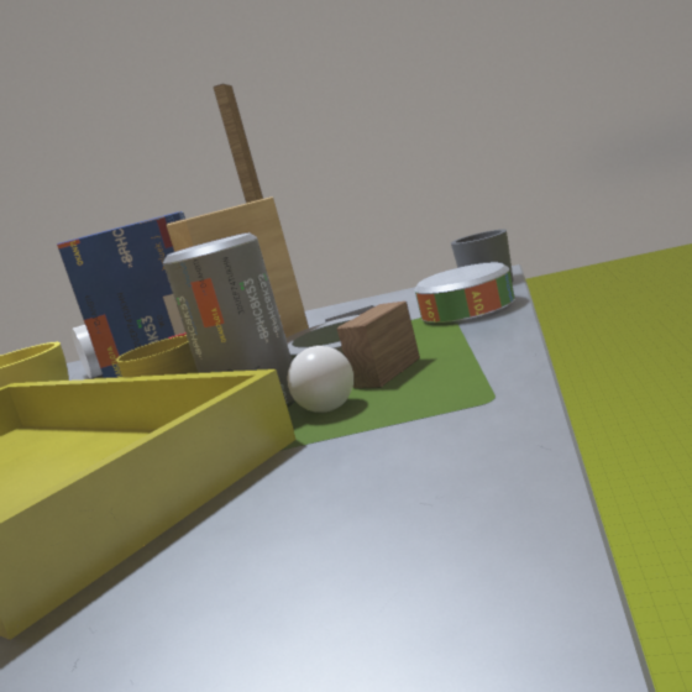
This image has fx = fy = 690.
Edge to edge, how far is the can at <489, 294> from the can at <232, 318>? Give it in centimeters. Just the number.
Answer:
15
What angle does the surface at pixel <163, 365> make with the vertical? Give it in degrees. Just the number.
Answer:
1
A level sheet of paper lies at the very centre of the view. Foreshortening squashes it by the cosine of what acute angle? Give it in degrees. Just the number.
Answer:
77
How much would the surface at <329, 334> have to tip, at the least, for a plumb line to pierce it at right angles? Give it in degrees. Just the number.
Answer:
90
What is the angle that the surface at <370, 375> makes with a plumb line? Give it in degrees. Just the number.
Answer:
0
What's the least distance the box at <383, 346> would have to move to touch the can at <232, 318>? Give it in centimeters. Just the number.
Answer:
4
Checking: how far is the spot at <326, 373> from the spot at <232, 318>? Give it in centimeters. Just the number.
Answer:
8
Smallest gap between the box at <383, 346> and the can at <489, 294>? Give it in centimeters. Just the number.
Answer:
8
